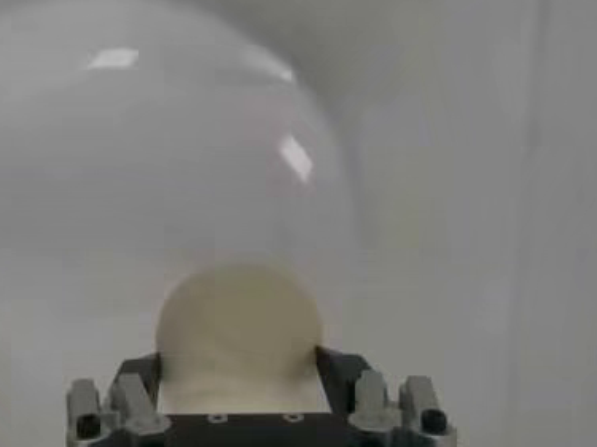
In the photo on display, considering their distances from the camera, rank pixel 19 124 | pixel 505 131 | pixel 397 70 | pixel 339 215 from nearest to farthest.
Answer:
pixel 19 124 < pixel 339 215 < pixel 397 70 < pixel 505 131

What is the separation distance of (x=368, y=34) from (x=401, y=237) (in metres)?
0.17

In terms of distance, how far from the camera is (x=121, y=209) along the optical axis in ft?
1.14

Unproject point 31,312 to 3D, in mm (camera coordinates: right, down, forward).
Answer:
(-173, 58, 319)

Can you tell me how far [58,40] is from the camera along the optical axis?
30.7 cm

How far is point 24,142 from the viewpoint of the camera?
31.3 centimetres

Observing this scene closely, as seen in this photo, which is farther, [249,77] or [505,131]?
[505,131]

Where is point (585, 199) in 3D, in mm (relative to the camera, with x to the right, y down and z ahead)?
(272, -22, 552)

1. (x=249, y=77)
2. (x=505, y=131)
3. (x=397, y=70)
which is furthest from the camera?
(x=505, y=131)

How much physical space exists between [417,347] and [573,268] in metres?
0.19

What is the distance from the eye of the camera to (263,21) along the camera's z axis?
398 millimetres

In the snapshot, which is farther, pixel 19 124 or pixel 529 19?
pixel 529 19

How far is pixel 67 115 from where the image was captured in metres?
0.33

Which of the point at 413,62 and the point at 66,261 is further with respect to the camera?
the point at 413,62

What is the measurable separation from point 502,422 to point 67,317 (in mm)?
403

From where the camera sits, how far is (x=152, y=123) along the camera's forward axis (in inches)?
13.85

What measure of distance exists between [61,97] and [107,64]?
0.04 meters

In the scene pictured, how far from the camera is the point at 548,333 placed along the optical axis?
1.772 ft

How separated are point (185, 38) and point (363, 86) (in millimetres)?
158

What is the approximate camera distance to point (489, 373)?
19.86 inches

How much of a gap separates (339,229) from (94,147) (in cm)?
18.8

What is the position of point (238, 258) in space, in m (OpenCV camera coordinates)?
(-0.045, 0.026, 0.383)

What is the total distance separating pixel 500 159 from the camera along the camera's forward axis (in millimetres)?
505
